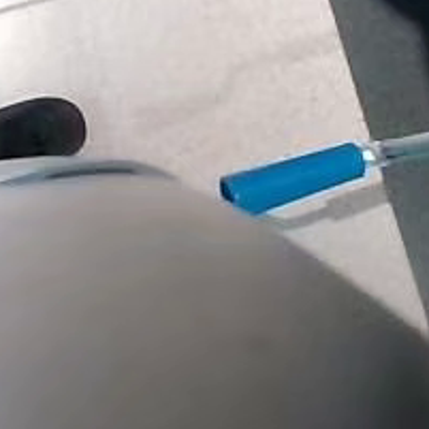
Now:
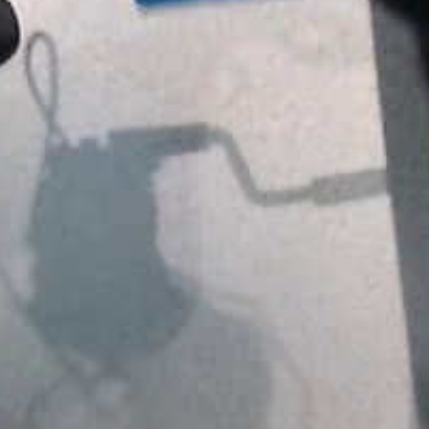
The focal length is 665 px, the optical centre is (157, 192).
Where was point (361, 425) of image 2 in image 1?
hidden
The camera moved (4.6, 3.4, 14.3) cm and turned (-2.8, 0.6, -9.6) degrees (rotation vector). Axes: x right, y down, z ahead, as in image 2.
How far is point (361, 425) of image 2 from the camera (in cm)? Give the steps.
In image 1: hidden, so can't triangulate
Depth by eye: about 58.6 cm
